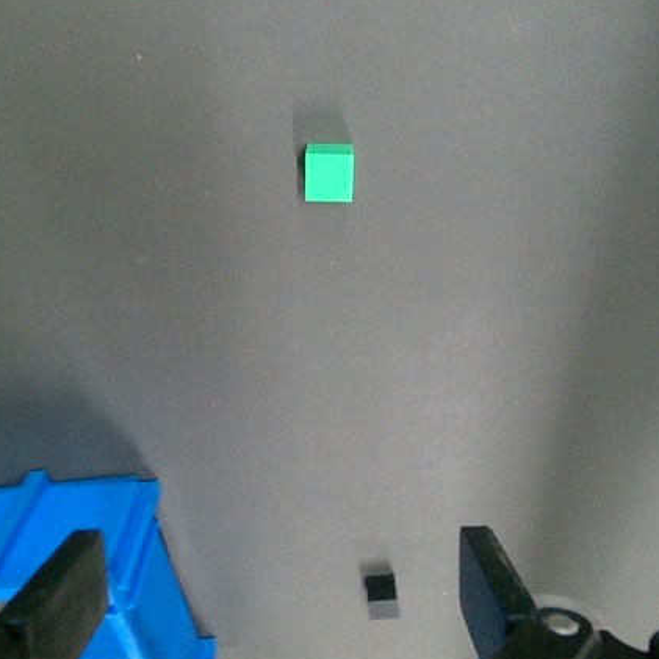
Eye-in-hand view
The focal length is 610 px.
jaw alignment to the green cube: 13 mm to the right and 166 mm up
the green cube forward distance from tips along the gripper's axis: 289 mm
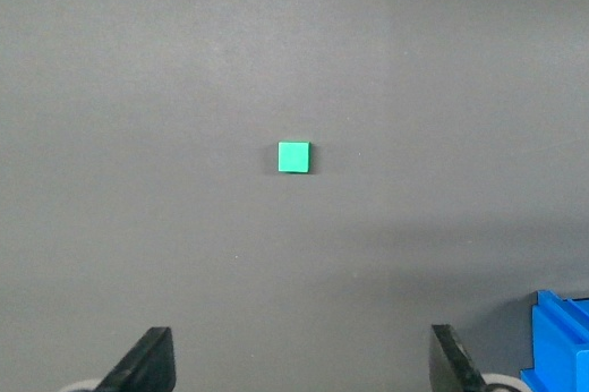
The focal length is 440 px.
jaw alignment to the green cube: 35 mm to the left and 66 mm up
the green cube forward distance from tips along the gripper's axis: 373 mm
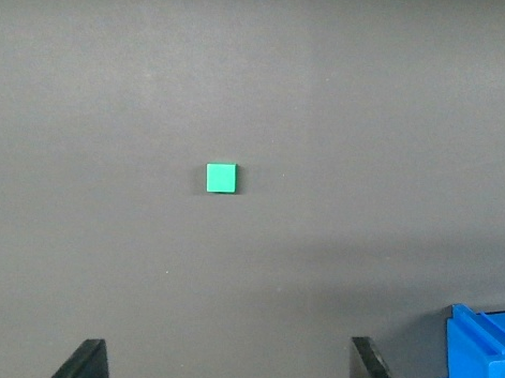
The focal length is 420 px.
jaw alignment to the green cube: 35 mm to the left and 73 mm up
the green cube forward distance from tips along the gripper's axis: 372 mm
